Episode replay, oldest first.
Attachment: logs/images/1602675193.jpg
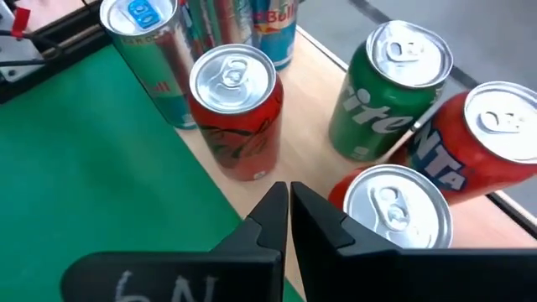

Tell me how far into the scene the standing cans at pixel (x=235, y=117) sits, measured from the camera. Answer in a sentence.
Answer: In this image, the depth of the standing cans at pixel (x=235, y=117) is roughly 16.7 cm.
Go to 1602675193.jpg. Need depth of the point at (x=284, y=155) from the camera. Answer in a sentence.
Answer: The point at (x=284, y=155) sits 28.4 cm from the camera.
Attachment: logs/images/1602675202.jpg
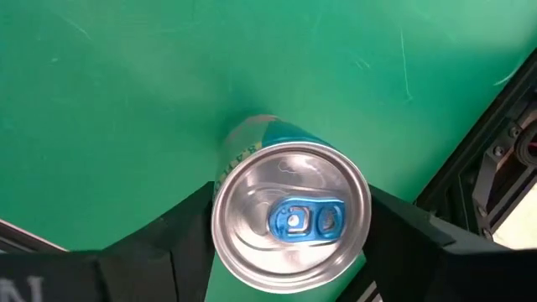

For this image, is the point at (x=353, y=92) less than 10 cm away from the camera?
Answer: No.
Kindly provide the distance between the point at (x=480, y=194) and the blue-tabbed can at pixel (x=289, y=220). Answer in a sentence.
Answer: Measured in 3D, the distance from the point at (x=480, y=194) to the blue-tabbed can at pixel (x=289, y=220) is 20.5 cm.
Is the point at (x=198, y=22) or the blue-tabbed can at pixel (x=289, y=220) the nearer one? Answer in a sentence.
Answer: Looking at the point at (x=198, y=22) and the blue-tabbed can at pixel (x=289, y=220), the camera sits closer to the blue-tabbed can at pixel (x=289, y=220).
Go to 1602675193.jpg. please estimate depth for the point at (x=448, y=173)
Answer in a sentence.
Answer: The depth of the point at (x=448, y=173) is 17.8 cm.
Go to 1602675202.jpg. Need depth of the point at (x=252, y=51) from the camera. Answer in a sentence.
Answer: The depth of the point at (x=252, y=51) is 20.3 cm.
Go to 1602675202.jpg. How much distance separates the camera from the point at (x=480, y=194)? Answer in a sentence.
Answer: The depth of the point at (x=480, y=194) is 21.3 cm.
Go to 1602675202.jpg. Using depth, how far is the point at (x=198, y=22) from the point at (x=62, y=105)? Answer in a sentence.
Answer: The estimated distance from the point at (x=62, y=105) to the point at (x=198, y=22) is 11.4 cm.
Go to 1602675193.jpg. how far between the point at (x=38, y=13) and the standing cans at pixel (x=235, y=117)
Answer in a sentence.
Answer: From the point at (x=38, y=13) to the standing cans at pixel (x=235, y=117) it is 47.4 cm.
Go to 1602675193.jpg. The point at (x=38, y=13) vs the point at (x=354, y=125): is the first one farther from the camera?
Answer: Yes.
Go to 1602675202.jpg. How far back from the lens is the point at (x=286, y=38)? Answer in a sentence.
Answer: The distance between the lens and the point at (x=286, y=38) is 20.4 cm.
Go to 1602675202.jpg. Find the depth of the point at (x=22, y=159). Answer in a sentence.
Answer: From the lens, the point at (x=22, y=159) is about 19.8 cm away.
